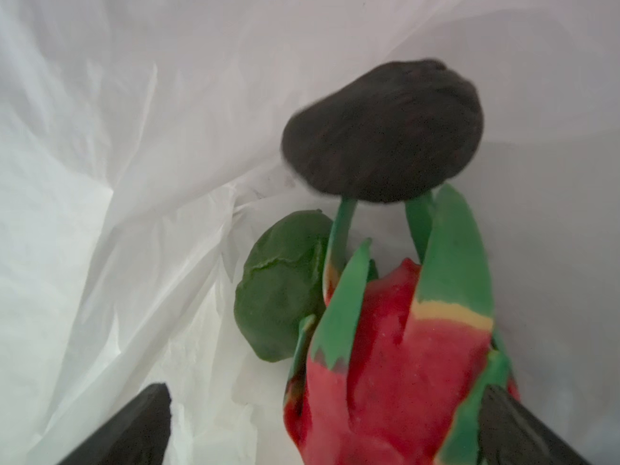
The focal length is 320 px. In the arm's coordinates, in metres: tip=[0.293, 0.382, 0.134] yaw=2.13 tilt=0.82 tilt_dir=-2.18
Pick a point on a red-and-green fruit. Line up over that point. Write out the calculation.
Red-and-green fruit: at (391, 364)
Going straight down, the gripper lands at: (349, 386)
Gap right in the image ≈ 0.015 m
Gap up in the image ≈ 0.007 m
Image right, in the arm's axes = (cos(yaw), sin(yaw)) = (cos(2.13), sin(2.13)) = (-0.531, 0.848)
Image up, in the arm's axes = (-sin(yaw), cos(yaw)) = (-0.848, -0.531)
Move = gap right * image right + gap up * image up = 0.015 * (-0.531, 0.848) + 0.007 * (-0.848, -0.531) = (-0.014, 0.009) m
Goal = tip + move = (0.293, 0.382) + (-0.014, 0.009) = (0.279, 0.391) m
Distance to move = sqrt((-0.014)^2 + 0.009^2) = 0.017 m
Already lined up (within 0.02 m)? 0.017 < 0.02, so yes
